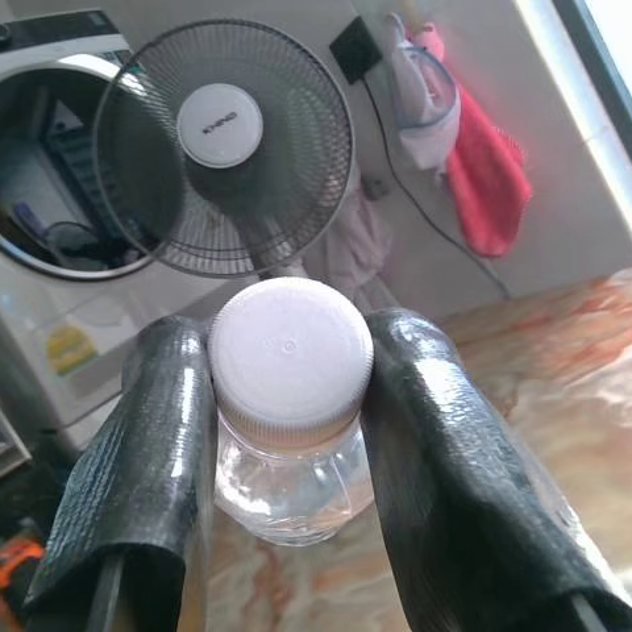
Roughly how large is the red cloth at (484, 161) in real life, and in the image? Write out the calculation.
True span ≈ 27.1 cm
Opposite edges: (469, 93), (505, 252)
Span in pixels = √((505 − 469)² + (252 − 93)²) = 163 px
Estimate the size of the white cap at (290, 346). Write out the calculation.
True span ≈ 3.0 cm
Opposite edges: (290, 278), (290, 448)
Span in pixels = 448 − 278 = 170 px
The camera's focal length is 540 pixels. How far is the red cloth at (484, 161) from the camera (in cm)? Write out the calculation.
Depth = focal length × true span ÷ span in pixels = 540 × 27.1 ÷ 163 = 89.8 cm
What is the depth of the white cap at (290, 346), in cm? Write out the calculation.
Depth = focal length × true span ÷ span in pixels = 540 × 3.0 ÷ 170 = 9.5 cm
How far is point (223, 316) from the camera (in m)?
0.09
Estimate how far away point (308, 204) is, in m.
0.69
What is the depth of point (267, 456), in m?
0.10
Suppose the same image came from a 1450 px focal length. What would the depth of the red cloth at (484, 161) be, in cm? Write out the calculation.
Depth = focal length × true span ÷ span in pixels = 1450 × 27.1 ÷ 163 = 241.1 cm
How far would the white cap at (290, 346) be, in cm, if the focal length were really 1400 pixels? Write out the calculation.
Depth = focal length × true span ÷ span in pixels = 1400 × 3.0 ÷ 170 = 24.7 cm
